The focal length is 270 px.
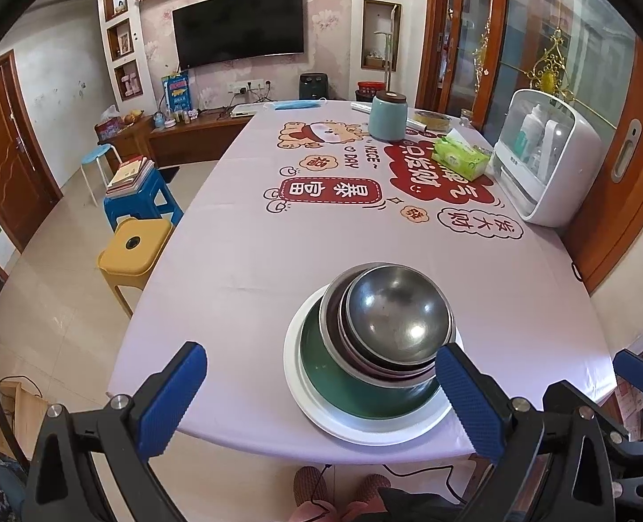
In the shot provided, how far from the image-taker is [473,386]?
0.08 meters

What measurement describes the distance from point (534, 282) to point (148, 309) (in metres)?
0.68

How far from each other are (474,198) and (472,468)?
3.310ft

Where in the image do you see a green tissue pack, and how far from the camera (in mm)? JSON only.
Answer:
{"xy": [460, 156], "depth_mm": 589}

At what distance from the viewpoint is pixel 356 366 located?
0.24 meters

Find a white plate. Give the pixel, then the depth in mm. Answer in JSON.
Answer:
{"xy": [320, 415], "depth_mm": 261}

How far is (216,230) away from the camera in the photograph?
1.566 feet

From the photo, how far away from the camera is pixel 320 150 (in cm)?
67.9

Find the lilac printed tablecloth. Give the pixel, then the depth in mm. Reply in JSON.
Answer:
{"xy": [276, 242], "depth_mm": 456}

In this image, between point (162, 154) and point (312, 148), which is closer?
point (312, 148)

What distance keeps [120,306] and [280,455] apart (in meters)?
1.46

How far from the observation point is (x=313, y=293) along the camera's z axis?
0.39 m

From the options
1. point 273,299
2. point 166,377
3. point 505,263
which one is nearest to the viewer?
point 166,377

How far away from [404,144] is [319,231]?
0.46 meters

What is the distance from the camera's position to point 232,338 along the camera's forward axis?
0.34 meters

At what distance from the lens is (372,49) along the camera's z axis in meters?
1.65

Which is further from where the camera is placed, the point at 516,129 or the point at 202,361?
the point at 516,129

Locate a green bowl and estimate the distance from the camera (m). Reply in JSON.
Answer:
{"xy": [342, 393], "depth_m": 0.257}

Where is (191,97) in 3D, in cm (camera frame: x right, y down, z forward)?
(-120.0, -153.7, 200.0)

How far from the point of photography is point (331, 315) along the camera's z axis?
0.888 feet

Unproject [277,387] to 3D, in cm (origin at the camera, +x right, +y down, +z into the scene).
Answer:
(-5.2, 15.1, 29.9)

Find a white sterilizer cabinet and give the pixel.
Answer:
(550, 158)

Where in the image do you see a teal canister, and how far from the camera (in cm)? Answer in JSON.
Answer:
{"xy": [387, 116], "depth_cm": 66.5}
